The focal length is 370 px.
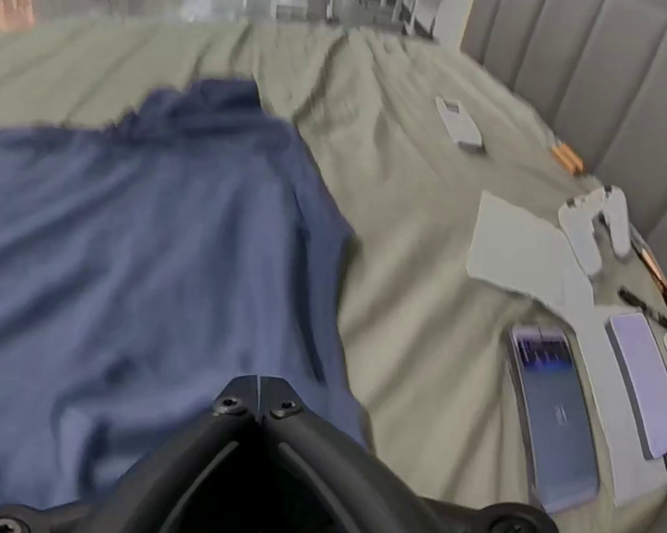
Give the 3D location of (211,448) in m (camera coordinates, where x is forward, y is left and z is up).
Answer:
(0.073, 0.025, -0.041)

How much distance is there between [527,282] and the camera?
0.35 m

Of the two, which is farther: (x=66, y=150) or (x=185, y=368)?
(x=66, y=150)

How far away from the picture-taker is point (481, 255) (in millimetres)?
365

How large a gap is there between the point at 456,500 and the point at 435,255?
218 millimetres

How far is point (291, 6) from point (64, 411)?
10.992 feet

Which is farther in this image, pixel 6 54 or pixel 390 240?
pixel 6 54

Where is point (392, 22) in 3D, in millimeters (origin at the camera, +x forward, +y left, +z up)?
(3258, -721, 2474)

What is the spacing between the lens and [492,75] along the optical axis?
32.20 inches

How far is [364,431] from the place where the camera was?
0.23 m

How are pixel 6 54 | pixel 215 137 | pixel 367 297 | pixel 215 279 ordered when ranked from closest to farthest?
pixel 215 279 < pixel 367 297 < pixel 215 137 < pixel 6 54

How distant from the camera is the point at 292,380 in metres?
0.23

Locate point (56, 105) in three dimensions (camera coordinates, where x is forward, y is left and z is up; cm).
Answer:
(38.8, 39.0, 22.7)

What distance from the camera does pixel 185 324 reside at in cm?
24.7

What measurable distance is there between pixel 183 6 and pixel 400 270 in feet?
12.22

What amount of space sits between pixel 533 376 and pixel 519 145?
0.44 m

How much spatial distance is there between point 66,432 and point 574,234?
21.57 inches

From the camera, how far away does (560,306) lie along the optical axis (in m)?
0.34

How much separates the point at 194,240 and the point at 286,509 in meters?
0.25

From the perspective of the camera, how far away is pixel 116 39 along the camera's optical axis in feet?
1.96

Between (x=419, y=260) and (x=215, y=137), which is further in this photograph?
(x=215, y=137)

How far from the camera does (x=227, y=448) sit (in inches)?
3.03

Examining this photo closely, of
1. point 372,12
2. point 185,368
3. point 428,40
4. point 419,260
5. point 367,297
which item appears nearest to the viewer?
point 185,368
